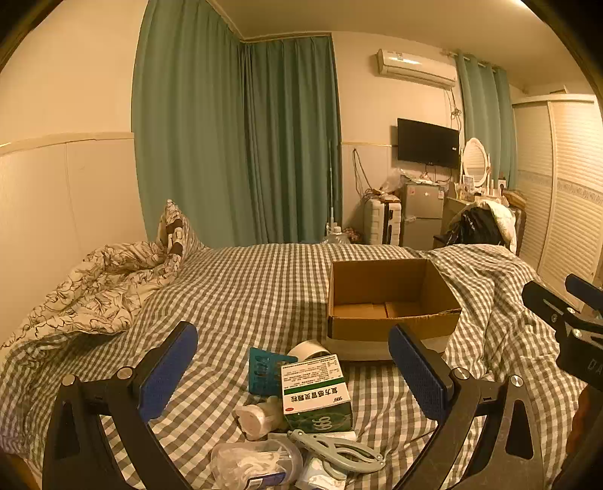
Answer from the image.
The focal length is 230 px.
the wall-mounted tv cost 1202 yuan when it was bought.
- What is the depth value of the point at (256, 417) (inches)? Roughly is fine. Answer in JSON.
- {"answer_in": 9}
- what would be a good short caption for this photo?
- gripper over a cluttered checkered bed
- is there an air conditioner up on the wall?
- yes, there's a white one mounted high on the wall.
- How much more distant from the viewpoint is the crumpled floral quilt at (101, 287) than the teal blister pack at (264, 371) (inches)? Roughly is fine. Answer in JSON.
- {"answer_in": 8}
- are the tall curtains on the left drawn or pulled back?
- they're drawn closed.
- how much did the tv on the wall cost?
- 1202 yuan
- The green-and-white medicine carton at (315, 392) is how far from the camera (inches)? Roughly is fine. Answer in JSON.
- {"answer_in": 9}
